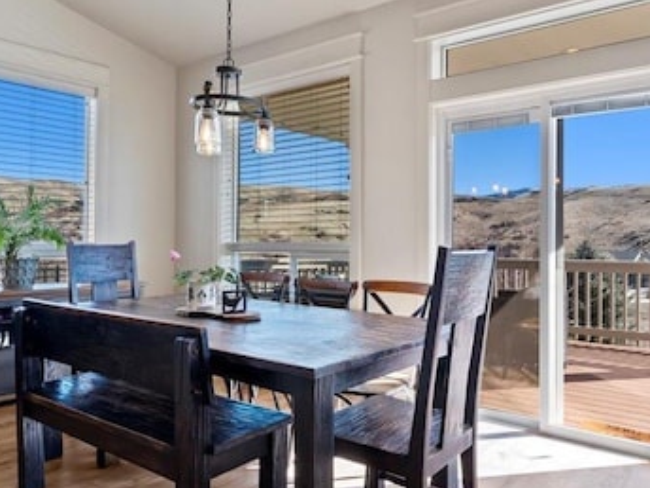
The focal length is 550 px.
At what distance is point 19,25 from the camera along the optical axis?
4.33m

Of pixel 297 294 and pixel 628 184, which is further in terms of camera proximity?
pixel 297 294

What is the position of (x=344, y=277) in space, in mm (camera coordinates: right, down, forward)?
(163, 242, 4068)

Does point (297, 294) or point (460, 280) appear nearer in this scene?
point (460, 280)

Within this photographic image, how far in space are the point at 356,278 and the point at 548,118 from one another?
165cm

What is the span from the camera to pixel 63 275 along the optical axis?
4726 millimetres

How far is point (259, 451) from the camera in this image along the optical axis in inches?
78.1

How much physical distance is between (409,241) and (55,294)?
244cm

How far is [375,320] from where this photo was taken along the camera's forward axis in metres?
2.42

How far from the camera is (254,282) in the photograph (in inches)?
149

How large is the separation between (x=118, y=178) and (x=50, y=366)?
2361 mm

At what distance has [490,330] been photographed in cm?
339

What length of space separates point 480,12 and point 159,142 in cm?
317

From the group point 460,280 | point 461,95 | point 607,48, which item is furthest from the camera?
point 461,95

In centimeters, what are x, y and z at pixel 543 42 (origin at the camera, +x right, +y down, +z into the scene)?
(127, -116, 306)

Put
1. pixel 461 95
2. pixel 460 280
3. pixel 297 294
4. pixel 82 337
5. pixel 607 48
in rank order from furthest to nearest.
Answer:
pixel 297 294, pixel 461 95, pixel 607 48, pixel 82 337, pixel 460 280

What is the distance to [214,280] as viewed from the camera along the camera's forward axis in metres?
2.67

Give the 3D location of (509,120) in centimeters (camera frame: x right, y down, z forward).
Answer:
(111, -74, 319)

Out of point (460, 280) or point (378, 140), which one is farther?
point (378, 140)

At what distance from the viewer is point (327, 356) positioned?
5.59ft

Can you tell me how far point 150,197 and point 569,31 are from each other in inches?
147

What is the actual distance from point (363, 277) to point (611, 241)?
1.62m

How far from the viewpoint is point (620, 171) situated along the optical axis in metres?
2.81
